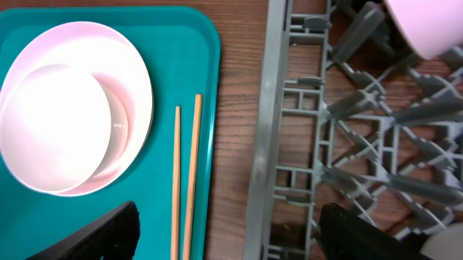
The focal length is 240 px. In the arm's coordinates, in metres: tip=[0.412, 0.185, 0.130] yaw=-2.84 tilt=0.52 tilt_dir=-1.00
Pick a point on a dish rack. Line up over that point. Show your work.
Dish rack: pixel (296, 29)
Where the gripper would land: (250, 174)
Gap right in the image ≈ 0.044 m
Gap up in the image ≈ 0.137 m
Image right, in the arm's axes = (cos(yaw), sin(yaw)) = (cos(-2.84), sin(-2.84)) = (-0.955, -0.297)
Image up, in the arm's axes = (-sin(yaw), cos(yaw)) = (0.297, -0.955)
Move = gap right * image right + gap up * image up = 0.044 * (-0.955, -0.297) + 0.137 * (0.297, -0.955) = (-0.001, -0.144) m
New position = tip + move = (0.412, 0.185) + (-0.001, -0.144) = (0.411, 0.041) m
Distance to move = sqrt((-0.001)^2 + (-0.144)^2) = 0.144 m
Lined up to begin with (within 0.02 m)? 0.144 >= 0.02, so no
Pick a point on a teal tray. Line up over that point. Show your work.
Teal tray: pixel (171, 32)
Where the gripper would land: (250, 174)
Gap right in the image ≈ -0.086 m
Gap up in the image ≈ 0.148 m
Image right, in the arm's axes = (cos(yaw), sin(yaw)) = (cos(-2.84), sin(-2.84)) = (-0.955, -0.297)
Image up, in the arm's axes = (-sin(yaw), cos(yaw)) = (0.297, -0.955)
Move = gap right * image right + gap up * image up = -0.086 * (-0.955, -0.297) + 0.148 * (0.297, -0.955) = (0.126, -0.116) m
New position = tip + move = (0.412, 0.185) + (0.126, -0.116) = (0.538, 0.069) m
Distance to move = sqrt(0.126^2 + (-0.116)^2) = 0.171 m
Lined up to begin with (within 0.02 m)? 0.171 >= 0.02, so no
